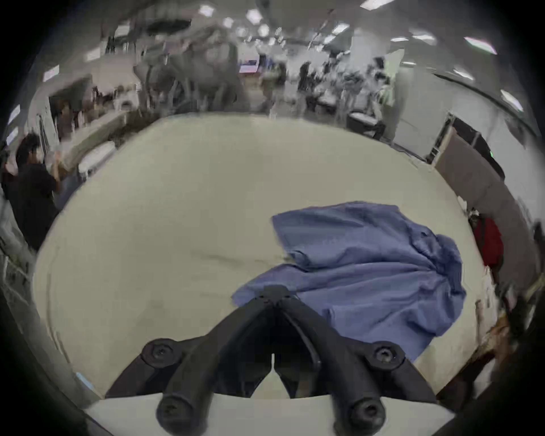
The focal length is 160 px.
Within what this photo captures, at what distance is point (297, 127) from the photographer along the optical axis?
0.665m

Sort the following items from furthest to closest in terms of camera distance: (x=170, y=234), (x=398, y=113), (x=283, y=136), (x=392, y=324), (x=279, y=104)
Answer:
1. (x=279, y=104)
2. (x=398, y=113)
3. (x=283, y=136)
4. (x=170, y=234)
5. (x=392, y=324)

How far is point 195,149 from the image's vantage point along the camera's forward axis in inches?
18.48

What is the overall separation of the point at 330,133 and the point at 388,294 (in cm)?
71.1

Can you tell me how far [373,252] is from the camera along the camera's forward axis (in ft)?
0.810

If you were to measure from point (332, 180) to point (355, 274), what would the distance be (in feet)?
0.865

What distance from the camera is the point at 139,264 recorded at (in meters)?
0.214

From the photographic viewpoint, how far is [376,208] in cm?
31.1

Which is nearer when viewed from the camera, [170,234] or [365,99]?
[170,234]

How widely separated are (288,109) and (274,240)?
10.934 feet

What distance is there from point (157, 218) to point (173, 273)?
0.136 metres

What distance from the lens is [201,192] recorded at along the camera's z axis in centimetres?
33.7

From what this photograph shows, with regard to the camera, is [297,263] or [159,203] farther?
[159,203]

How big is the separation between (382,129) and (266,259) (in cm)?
316.8

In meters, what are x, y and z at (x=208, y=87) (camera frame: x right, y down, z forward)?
(-0.400, -0.811, 0.732)

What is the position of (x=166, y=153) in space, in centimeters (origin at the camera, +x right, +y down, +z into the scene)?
(-36.7, -22.3, 45.1)

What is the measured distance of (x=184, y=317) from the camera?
17.8cm

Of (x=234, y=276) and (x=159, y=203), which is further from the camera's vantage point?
(x=159, y=203)

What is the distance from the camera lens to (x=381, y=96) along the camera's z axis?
186.2 centimetres

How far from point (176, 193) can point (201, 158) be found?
157 mm

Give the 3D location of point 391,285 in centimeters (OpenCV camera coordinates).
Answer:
(20.8, 11.7, 21.8)

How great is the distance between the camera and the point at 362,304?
0.651 ft

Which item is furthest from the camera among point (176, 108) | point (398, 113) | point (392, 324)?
point (398, 113)
